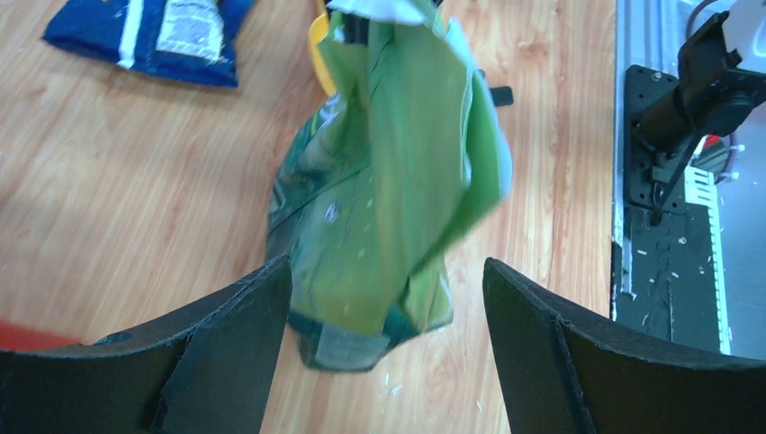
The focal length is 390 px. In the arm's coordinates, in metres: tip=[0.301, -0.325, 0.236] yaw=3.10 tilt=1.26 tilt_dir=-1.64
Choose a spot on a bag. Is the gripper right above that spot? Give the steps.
Bag: pixel (392, 180)
Spot straight below the gripper: (386, 266)
Gap right in the image: about -0.002 m
Gap up in the image: about 0.012 m
Image right, in the arm's axes = (cos(yaw), sin(yaw)) = (cos(3.10), sin(3.10)) = (-0.999, 0.042)
Image up, in the arm's axes = (-sin(yaw), cos(yaw)) = (-0.042, -0.999)
Move = gap right * image right + gap up * image up = -0.002 * (-0.999, 0.042) + 0.012 * (-0.042, -0.999) = (0.001, -0.012) m
Target = tip + move = (0.301, -0.325) + (0.001, -0.012) = (0.302, -0.337) m
Length of the move = sqrt(0.001^2 + (-0.012)^2) = 0.012 m
Lined up (within 0.02 m)? 0.012 < 0.02, so yes
